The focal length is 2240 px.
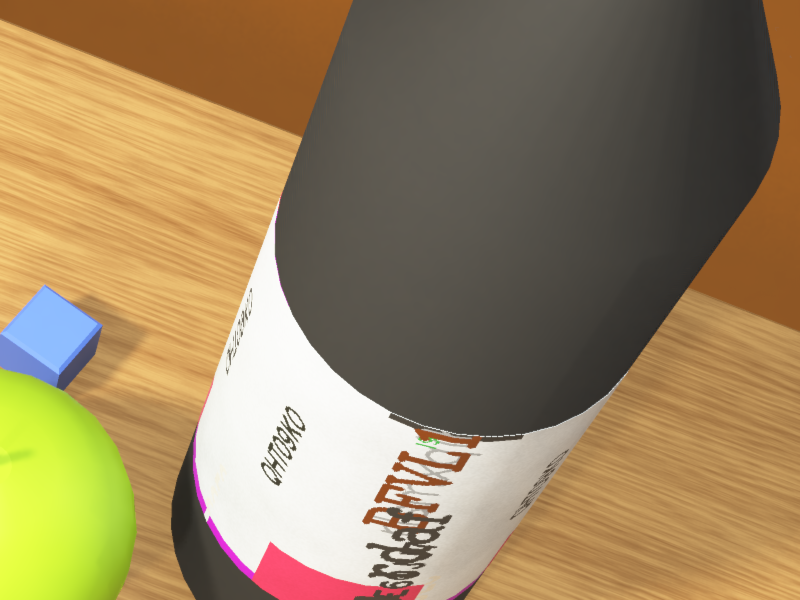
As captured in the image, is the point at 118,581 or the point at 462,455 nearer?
the point at 462,455

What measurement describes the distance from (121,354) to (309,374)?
0.166 meters

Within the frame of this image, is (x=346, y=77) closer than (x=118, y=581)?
Yes

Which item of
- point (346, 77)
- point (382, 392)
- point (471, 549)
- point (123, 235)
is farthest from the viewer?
point (123, 235)

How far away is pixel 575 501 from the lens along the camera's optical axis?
65.7cm

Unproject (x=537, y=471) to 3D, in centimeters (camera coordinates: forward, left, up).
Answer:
(51.5, -3.2, -4.0)

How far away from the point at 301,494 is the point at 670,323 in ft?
0.664

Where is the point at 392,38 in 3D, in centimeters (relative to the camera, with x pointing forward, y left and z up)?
(41.7, 0.1, 4.9)

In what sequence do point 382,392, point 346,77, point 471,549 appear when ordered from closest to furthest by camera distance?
1. point 346,77
2. point 382,392
3. point 471,549

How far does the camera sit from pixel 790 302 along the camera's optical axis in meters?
1.589

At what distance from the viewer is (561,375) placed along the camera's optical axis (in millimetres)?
460

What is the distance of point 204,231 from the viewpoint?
67.2 cm

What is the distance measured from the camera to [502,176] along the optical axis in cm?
40.8

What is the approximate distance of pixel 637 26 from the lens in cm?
39.0

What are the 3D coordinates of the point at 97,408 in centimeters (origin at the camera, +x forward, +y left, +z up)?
(63.5, 8.6, -3.1)

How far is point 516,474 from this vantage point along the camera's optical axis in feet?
1.666

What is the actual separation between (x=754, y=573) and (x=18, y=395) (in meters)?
0.232

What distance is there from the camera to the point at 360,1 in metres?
0.430

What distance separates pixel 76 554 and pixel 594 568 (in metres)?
0.172

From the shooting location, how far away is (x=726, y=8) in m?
0.397

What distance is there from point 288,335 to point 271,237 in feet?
0.076

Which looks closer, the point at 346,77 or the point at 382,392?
the point at 346,77

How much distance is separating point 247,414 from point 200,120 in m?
0.182
